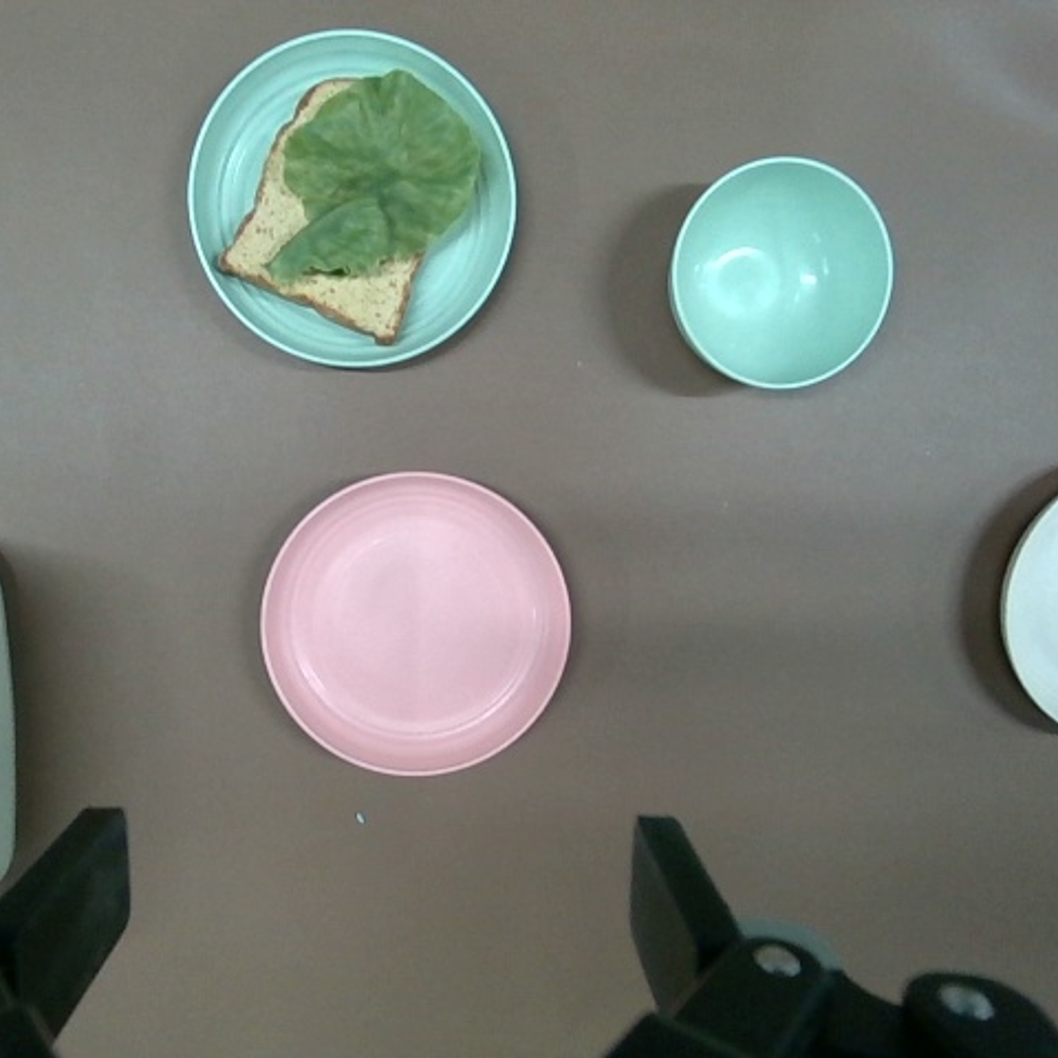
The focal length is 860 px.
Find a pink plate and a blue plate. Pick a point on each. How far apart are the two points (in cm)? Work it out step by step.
Pink plate: at (417, 616), depth ≈ 57.1 cm
Blue plate: at (461, 270), depth ≈ 54.0 cm
Difference in the image plane ≈ 22.3 cm
Depth difference = 57.1 − 54.0 = 3.1 cm
Total distance = √(difference in the image plane² + depth difference²) = √(22.3² + 3.1²) = 22.5 cm
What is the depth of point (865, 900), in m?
0.607
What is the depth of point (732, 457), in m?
0.570
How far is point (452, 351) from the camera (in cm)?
55.5
